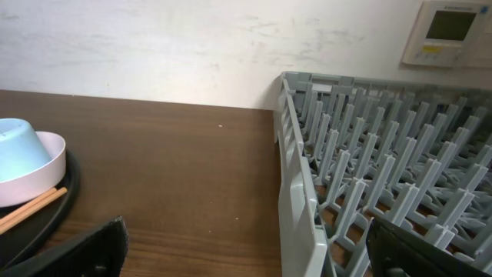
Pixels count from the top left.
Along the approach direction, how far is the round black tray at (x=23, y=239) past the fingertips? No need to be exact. 13 cm
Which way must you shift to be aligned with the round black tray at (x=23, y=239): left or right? left
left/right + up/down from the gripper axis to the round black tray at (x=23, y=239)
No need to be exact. left by 24 cm, down by 14 cm
